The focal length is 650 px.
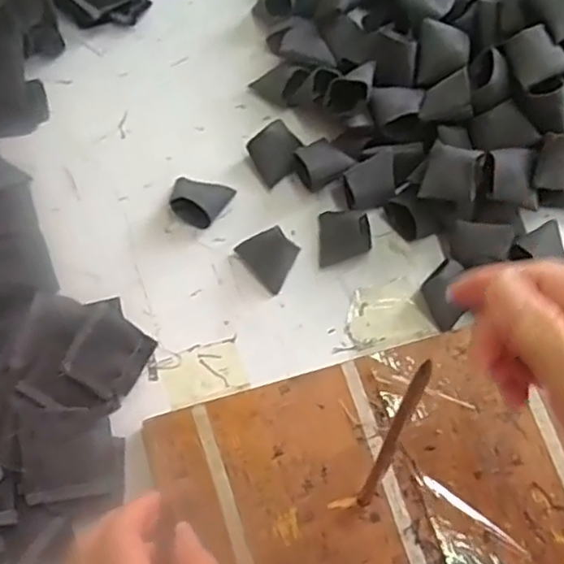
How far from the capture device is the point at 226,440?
0.404 m

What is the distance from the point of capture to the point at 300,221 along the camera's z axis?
1.610ft

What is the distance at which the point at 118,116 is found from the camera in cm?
53.8

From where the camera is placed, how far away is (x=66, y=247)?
48.1cm

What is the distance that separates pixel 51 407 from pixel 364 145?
0.281m

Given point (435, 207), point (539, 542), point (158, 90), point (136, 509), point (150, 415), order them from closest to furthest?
point (136, 509) → point (539, 542) → point (150, 415) → point (435, 207) → point (158, 90)

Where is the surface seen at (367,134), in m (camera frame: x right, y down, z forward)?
(0.062, -0.105, 0.486)

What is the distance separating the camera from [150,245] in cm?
48.4

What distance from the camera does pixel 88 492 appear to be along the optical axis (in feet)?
1.279

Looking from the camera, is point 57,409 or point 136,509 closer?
point 136,509

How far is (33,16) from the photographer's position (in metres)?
0.537

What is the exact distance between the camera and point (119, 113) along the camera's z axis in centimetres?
54.1

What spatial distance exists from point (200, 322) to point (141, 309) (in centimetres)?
4.2

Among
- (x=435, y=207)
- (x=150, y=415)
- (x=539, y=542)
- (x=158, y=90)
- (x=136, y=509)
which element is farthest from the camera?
(x=158, y=90)

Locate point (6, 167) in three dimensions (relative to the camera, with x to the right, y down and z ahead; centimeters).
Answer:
(-20.4, -8.3, 49.9)

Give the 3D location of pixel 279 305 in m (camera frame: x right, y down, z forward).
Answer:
(-0.002, 0.018, 0.461)

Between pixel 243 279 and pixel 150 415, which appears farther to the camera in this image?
pixel 243 279

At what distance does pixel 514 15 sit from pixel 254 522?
1.283 ft

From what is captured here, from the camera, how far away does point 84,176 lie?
51.1cm

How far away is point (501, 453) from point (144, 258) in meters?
0.280

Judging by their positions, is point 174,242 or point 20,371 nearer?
point 20,371

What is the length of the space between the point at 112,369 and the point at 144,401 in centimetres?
3.0

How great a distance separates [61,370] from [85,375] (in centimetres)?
1.5
